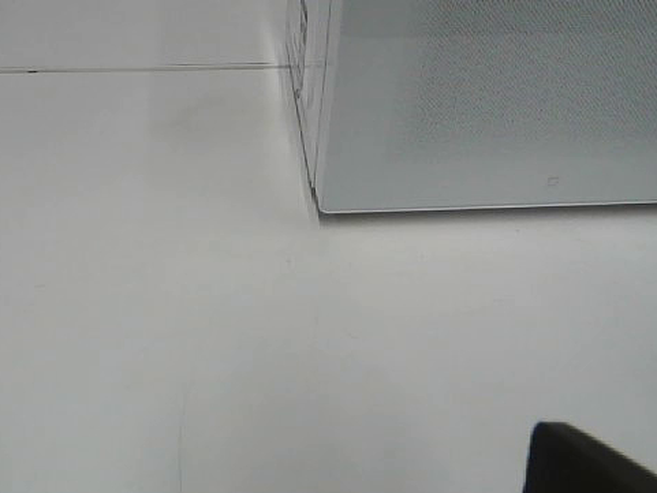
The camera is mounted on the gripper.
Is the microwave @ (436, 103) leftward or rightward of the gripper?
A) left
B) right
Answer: B
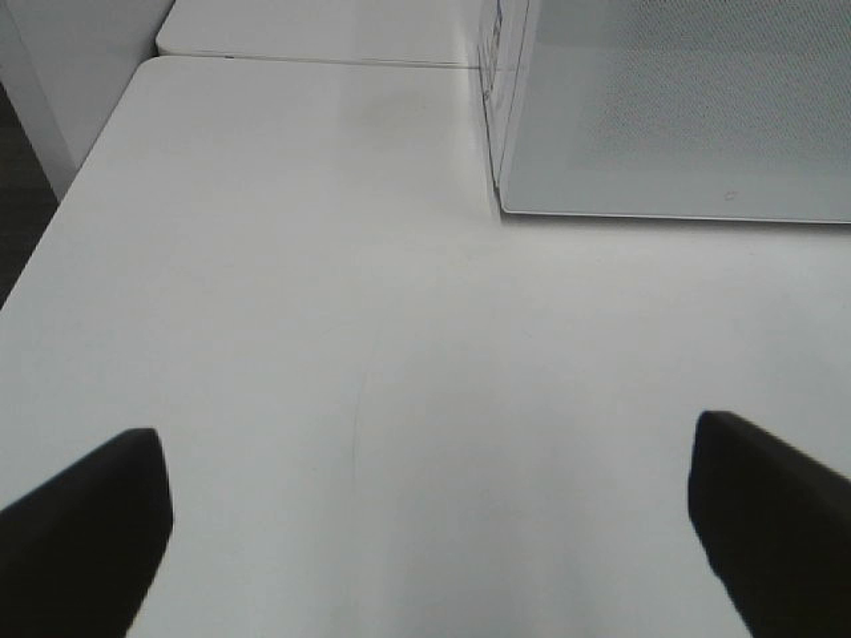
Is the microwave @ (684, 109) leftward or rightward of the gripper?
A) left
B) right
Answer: B
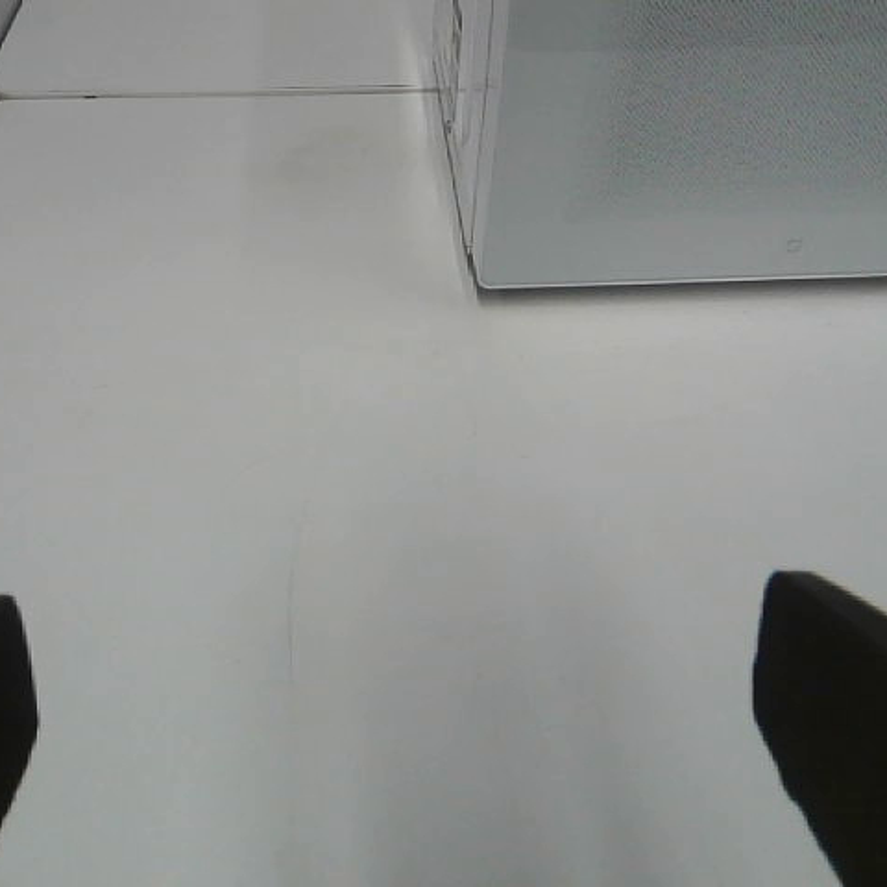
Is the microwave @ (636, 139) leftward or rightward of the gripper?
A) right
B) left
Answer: A
